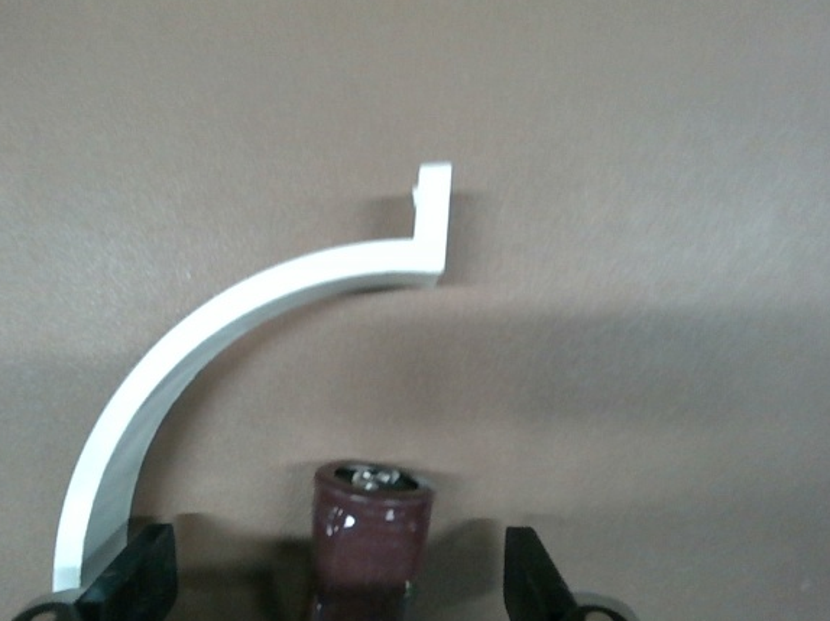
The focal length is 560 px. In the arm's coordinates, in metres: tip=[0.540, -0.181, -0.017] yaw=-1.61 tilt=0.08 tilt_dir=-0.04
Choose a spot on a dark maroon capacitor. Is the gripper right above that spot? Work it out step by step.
Dark maroon capacitor: at (368, 532)
Spot straight below the gripper: (339, 557)
Error right in the picture ~ 0.009 m
Error up in the picture ~ 0.019 m
Picture right, in the arm's axes = (cos(yaw), sin(yaw)) = (cos(-1.61), sin(-1.61)) = (-0.039, -0.999)
Picture up, in the arm's axes = (-sin(yaw), cos(yaw)) = (0.999, -0.039)
Move = error right * picture right + error up * picture up = 0.009 * (-0.039, -0.999) + 0.019 * (0.999, -0.039) = (0.019, -0.010) m
Goal = tip + move = (0.540, -0.181) + (0.019, -0.010) = (0.559, -0.191) m
Distance to move = sqrt(0.019**2 + (-0.010)**2) = 0.021 m
Lined up (within 0.02 m)? 0.021 >= 0.02, so no
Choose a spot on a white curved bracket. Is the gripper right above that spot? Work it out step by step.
White curved bracket: at (219, 332)
Spot straight below the gripper: (339, 557)
Error right in the picture ~ -0.024 m
Error up in the picture ~ 0.065 m
Picture right, in the arm's axes = (cos(yaw), sin(yaw)) = (cos(-1.61), sin(-1.61)) = (-0.039, -0.999)
Picture up, in the arm's axes = (-sin(yaw), cos(yaw)) = (0.999, -0.039)
Move = error right * picture right + error up * picture up = -0.024 * (-0.039, -0.999) + 0.065 * (0.999, -0.039) = (0.066, 0.021) m
Goal = tip + move = (0.540, -0.181) + (0.066, 0.021) = (0.606, -0.160) m
Distance to move = sqrt(0.066**2 + 0.021**2) = 0.069 m
Lined up (within 0.02 m)? 0.069 >= 0.02, so no
